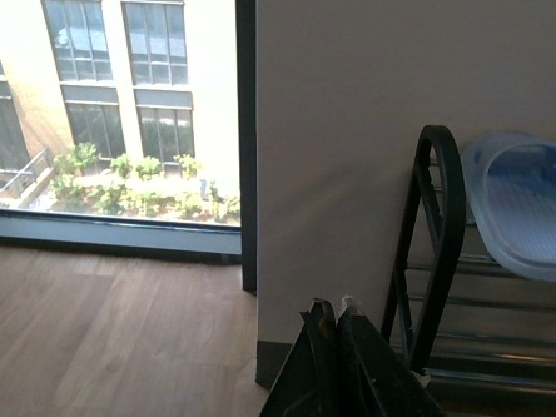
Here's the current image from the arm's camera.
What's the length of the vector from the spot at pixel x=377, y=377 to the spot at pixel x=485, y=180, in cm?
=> around 45.0 cm
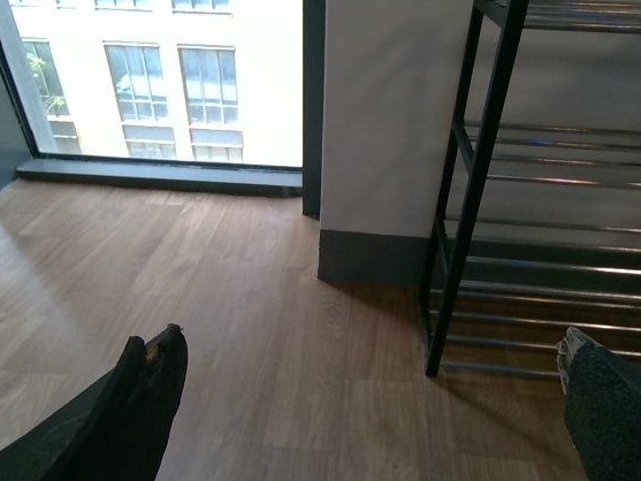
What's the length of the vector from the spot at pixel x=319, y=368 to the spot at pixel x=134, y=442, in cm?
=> around 67.3 cm
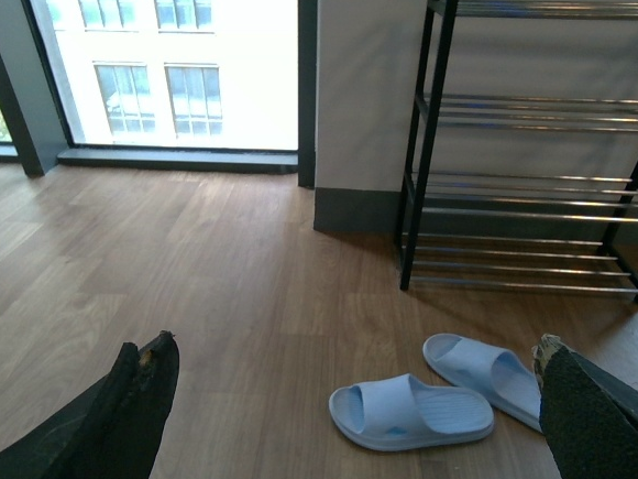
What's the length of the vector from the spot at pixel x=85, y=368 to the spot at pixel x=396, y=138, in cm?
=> around 78.1 cm
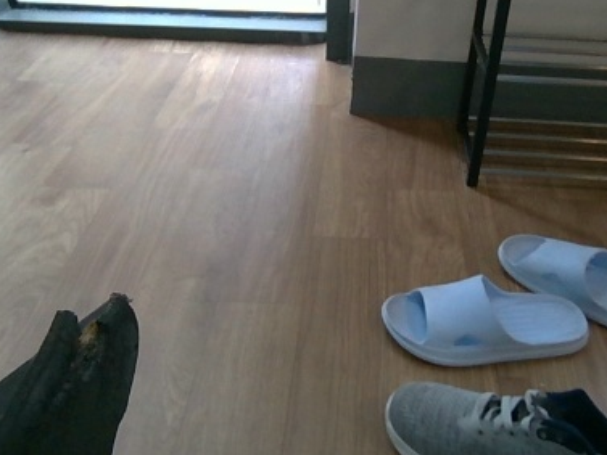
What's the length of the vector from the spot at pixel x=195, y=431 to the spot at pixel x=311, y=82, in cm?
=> around 81.9 cm
